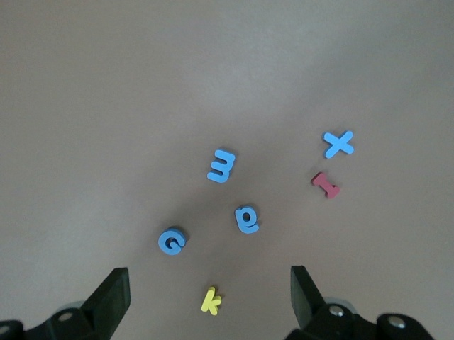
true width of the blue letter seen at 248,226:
24 mm.
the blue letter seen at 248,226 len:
34 mm.
